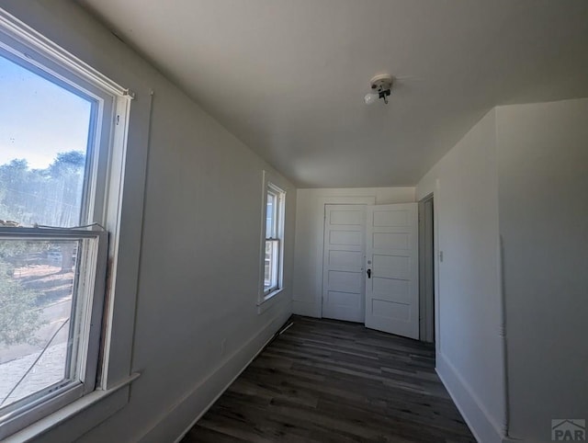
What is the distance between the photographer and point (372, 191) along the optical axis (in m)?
4.26

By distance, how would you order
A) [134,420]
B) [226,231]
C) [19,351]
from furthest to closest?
[226,231] > [134,420] > [19,351]

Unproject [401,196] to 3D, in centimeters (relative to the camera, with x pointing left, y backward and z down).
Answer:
(-181, -409, -43)

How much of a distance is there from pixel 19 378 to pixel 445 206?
3240 mm

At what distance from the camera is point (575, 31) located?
1.05 m

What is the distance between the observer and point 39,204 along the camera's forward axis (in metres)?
0.97

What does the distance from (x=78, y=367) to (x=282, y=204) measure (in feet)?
10.1

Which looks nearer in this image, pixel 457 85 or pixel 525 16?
pixel 525 16

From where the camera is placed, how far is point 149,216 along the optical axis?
4.56ft

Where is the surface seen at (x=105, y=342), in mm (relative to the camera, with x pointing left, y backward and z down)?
(908, -1162, 581)

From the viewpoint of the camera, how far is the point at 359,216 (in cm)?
431

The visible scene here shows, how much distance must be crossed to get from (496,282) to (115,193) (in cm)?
236

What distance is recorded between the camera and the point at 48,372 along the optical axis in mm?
1008

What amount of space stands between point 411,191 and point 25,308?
4417 millimetres

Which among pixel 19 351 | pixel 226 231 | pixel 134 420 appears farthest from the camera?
pixel 226 231

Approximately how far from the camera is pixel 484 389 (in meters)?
1.75

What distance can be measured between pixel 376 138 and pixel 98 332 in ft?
7.80

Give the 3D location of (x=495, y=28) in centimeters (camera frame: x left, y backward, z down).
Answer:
(-88, -105, -84)

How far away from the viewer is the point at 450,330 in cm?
239

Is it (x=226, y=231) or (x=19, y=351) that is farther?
(x=226, y=231)

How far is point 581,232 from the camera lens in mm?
1516

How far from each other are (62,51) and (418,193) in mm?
4054

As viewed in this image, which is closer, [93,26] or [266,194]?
[93,26]
